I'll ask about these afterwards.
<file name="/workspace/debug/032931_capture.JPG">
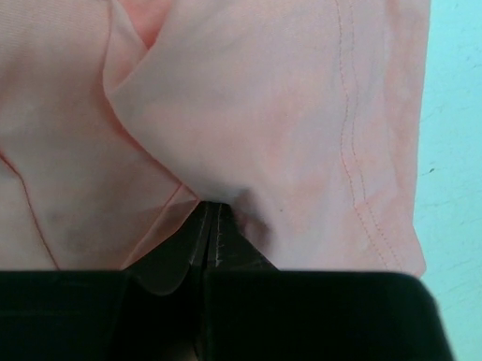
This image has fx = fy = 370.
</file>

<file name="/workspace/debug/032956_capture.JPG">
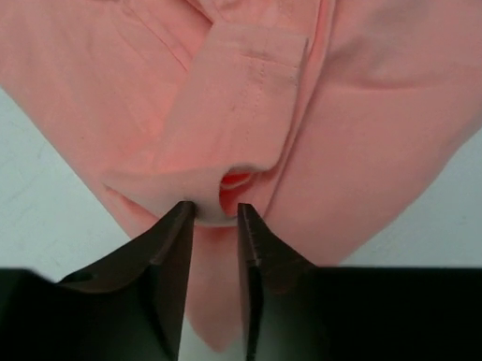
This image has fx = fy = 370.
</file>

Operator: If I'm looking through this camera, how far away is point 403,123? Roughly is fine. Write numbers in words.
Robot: two hundred seven millimetres
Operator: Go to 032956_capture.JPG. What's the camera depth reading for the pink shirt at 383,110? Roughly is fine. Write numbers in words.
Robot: two hundred six millimetres
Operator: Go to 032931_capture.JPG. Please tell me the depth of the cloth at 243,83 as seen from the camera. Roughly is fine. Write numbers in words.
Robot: one hundred thirty-three millimetres
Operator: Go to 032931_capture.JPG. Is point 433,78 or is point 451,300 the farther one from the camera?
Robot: point 451,300
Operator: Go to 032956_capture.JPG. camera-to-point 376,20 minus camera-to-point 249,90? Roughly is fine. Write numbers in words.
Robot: twenty-seven millimetres
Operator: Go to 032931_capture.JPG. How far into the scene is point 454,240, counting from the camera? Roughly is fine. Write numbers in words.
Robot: two hundred twenty-three millimetres
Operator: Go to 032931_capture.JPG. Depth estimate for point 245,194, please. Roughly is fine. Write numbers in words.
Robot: one hundred thirty-eight millimetres
